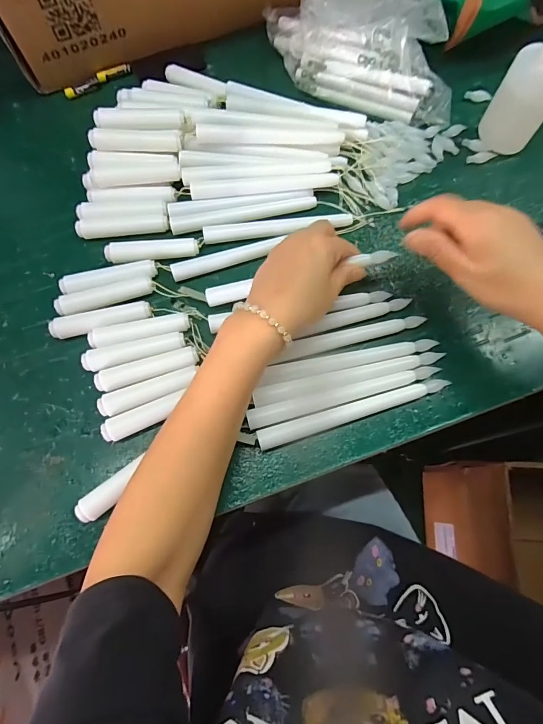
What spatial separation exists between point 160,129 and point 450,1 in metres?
0.33

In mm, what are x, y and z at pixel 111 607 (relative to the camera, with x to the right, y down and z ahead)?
(-90, 138, 212)

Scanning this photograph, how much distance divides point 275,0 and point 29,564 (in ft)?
2.09

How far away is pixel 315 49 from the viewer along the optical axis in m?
0.41

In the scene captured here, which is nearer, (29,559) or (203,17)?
(29,559)

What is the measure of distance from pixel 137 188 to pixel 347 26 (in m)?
0.29

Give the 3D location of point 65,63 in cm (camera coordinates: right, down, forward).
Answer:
(-22.8, -33.1, 41.6)

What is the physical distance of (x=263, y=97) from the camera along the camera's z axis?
400 mm

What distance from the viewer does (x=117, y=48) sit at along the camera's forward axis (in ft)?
1.39

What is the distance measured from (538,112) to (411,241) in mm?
226

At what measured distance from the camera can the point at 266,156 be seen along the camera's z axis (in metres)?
0.39

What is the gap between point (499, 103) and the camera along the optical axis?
0.38 meters

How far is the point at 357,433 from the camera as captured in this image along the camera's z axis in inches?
12.65

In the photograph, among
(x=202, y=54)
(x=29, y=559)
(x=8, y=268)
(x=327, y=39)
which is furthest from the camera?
(x=202, y=54)

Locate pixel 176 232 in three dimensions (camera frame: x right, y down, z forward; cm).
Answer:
(-9.5, -13.0, 37.6)

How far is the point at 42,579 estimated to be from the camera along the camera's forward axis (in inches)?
11.60

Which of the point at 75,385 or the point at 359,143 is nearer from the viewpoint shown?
the point at 75,385

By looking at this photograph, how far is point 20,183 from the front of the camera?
0.40m

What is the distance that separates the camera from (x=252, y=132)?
382 millimetres

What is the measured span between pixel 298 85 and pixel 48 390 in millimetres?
428

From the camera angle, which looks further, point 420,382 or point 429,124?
point 429,124

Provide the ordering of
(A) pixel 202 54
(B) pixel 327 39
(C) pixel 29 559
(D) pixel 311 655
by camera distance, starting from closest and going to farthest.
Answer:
(D) pixel 311 655, (C) pixel 29 559, (B) pixel 327 39, (A) pixel 202 54

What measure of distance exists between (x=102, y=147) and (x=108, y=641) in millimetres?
406
